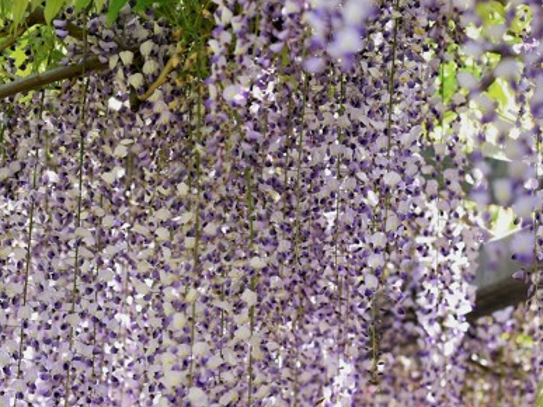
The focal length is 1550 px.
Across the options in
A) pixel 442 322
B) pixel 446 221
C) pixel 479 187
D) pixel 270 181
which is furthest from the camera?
pixel 442 322

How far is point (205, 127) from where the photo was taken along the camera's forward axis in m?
2.99

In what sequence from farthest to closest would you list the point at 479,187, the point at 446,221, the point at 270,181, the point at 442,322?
1. the point at 442,322
2. the point at 446,221
3. the point at 270,181
4. the point at 479,187

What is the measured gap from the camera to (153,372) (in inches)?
119

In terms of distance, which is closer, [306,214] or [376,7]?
[376,7]

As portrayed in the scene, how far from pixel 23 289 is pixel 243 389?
1.66 ft

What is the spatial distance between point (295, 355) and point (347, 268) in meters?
0.22

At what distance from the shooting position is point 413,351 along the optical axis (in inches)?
178

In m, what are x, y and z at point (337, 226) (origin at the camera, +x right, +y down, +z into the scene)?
(0.13, 0.05, 3.05)

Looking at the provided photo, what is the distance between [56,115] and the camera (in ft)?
10.4

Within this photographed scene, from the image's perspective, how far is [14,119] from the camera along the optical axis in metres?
3.20

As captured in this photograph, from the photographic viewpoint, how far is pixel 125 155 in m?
3.06

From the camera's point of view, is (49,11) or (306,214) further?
(306,214)

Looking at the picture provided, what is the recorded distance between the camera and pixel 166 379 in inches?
115

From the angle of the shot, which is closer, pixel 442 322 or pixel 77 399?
pixel 77 399

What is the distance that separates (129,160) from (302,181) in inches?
15.3

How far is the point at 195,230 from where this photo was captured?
2.91m

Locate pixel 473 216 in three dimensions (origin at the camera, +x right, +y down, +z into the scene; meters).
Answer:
(0.48, 0.03, 3.73)

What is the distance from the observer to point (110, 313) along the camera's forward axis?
3.14m

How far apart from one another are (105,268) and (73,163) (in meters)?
0.23

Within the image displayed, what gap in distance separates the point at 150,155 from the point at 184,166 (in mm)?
86

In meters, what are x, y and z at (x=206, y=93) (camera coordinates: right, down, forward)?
(-0.12, -0.21, 2.97)

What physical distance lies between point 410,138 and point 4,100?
2.88 feet
